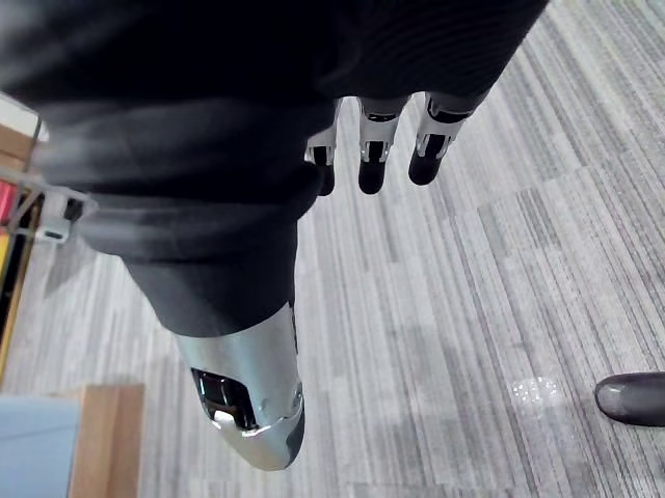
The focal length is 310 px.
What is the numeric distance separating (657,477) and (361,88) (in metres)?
0.644

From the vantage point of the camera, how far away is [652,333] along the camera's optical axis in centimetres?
45.4

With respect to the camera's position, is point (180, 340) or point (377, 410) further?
point (377, 410)

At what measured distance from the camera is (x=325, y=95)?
54 millimetres

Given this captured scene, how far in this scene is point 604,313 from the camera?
49.1 centimetres

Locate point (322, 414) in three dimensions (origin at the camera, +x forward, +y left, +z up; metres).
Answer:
(0.714, 0.005, -0.350)

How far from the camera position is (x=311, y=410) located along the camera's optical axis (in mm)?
735

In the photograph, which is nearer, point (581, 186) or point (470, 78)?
point (470, 78)

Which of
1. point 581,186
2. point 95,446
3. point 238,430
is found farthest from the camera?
point 95,446

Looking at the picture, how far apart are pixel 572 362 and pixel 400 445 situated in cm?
32.8

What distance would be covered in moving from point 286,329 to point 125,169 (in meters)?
0.051

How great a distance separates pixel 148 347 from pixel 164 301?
1400 millimetres

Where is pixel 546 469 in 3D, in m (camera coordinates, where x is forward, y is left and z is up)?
(0.477, -0.336, -0.320)

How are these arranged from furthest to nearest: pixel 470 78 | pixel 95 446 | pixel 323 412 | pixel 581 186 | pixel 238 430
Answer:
pixel 95 446 → pixel 323 412 → pixel 581 186 → pixel 238 430 → pixel 470 78

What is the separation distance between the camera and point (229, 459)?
84.4cm

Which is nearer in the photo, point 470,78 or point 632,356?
point 470,78

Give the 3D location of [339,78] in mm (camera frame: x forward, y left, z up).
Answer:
(54, -2, 31)

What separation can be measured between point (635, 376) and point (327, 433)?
0.546 meters

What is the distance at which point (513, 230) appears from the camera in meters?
0.592

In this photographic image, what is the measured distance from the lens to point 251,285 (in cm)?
6.8

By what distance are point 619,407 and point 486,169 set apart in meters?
0.453

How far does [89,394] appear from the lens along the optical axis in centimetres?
103.1

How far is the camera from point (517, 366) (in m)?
0.533
